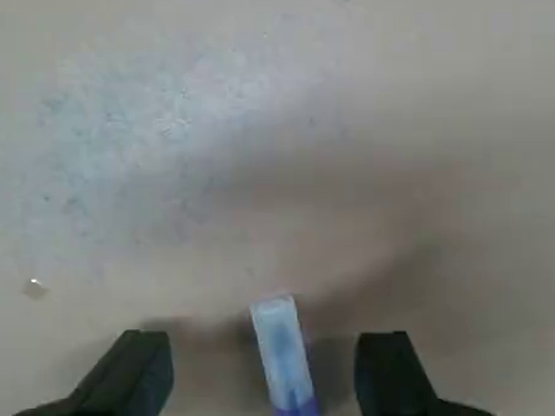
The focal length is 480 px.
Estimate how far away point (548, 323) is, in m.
0.171
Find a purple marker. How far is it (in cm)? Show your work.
Pixel: (275, 320)
Opposite edges: (271, 400), (312, 390)
Apparent size = √((312 - 271)² + (400 - 390)²) = 42 px
True size ≈ 1.4 cm
Distance from the camera = focal length × true size / apparent size = 480 × 1.4 / 42 = 16.0 cm
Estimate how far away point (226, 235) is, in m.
0.167
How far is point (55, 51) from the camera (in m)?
0.161
